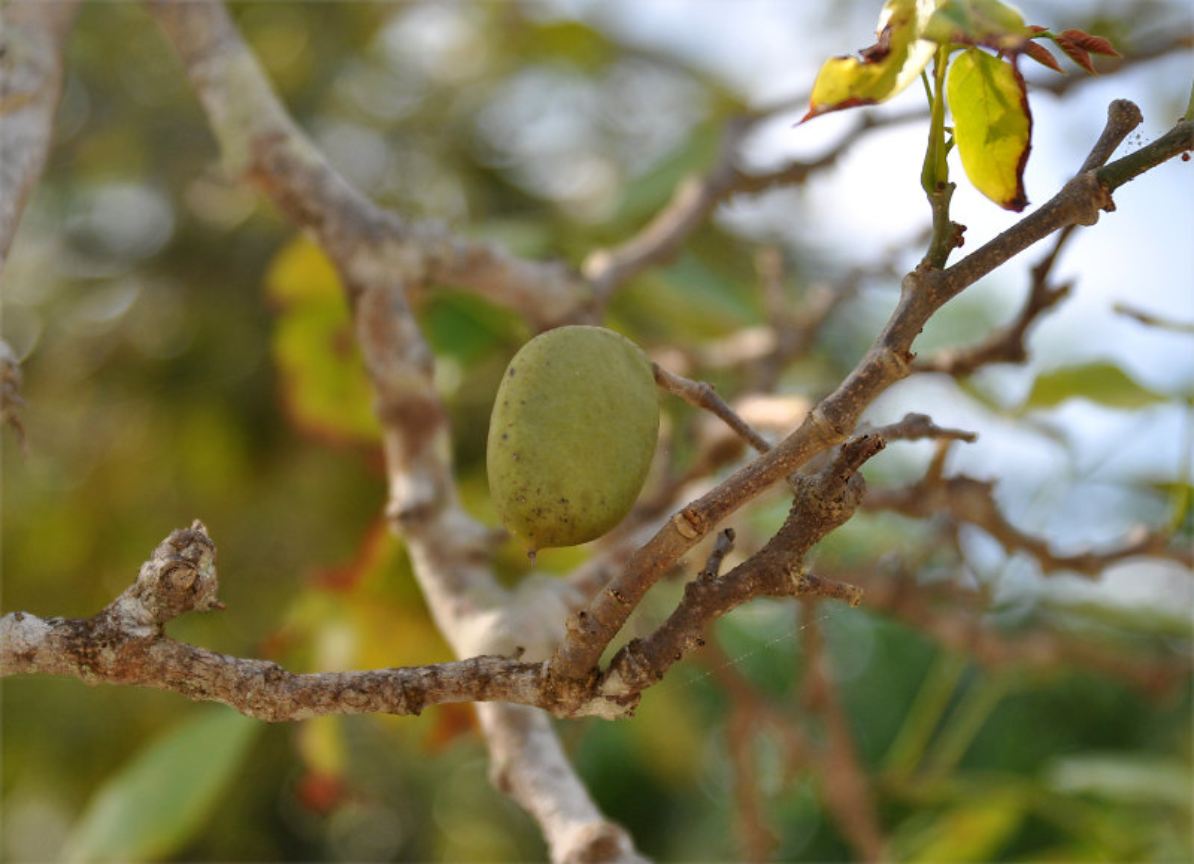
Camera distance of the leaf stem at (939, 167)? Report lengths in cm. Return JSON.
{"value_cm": 23.9}
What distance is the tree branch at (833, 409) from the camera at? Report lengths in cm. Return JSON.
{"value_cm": 23.6}
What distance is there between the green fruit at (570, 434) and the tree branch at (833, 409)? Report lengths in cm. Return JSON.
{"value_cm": 3.6}
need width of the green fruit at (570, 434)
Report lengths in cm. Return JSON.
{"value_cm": 2.3}
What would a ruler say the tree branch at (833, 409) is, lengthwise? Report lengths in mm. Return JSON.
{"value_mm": 112}
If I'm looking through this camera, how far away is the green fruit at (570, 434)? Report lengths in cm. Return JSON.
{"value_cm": 24.0}
